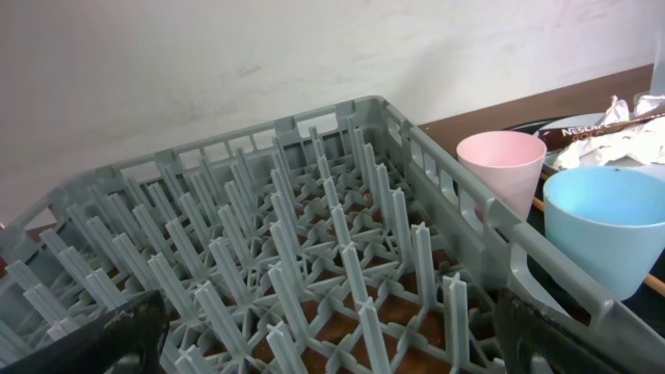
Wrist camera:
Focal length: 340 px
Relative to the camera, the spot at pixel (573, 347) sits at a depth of 2.6 in.
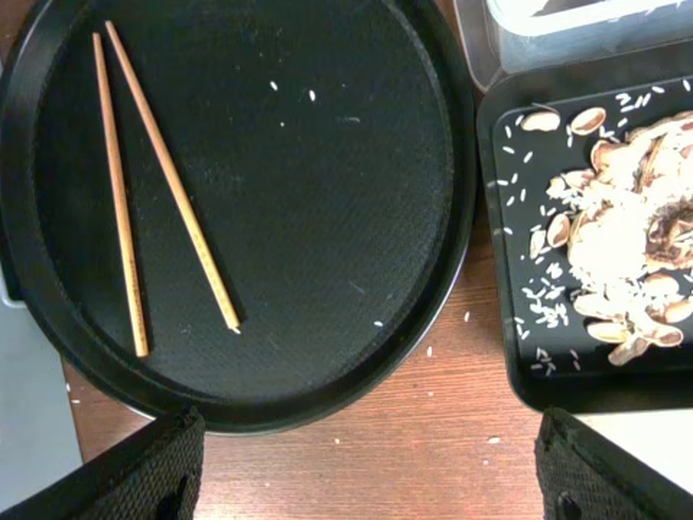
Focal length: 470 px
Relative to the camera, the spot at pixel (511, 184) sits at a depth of 11.2 in.
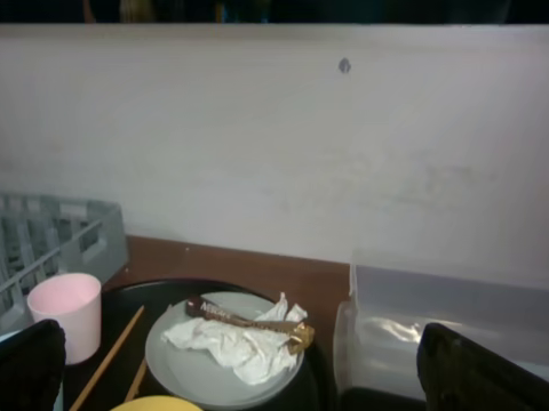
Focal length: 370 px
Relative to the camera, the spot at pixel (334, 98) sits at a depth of 23.3 in.
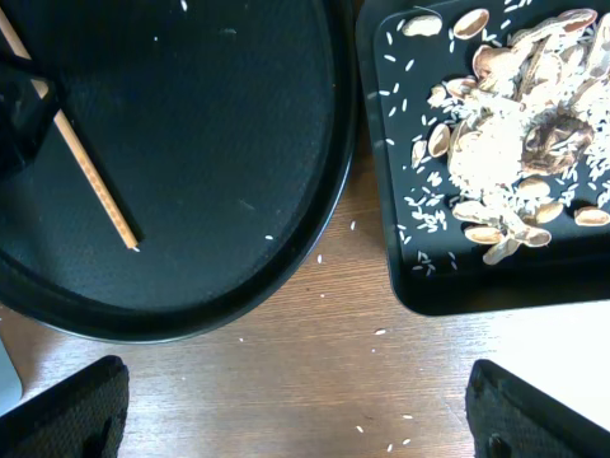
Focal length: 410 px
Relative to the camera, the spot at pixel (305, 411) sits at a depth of 13.2 in.
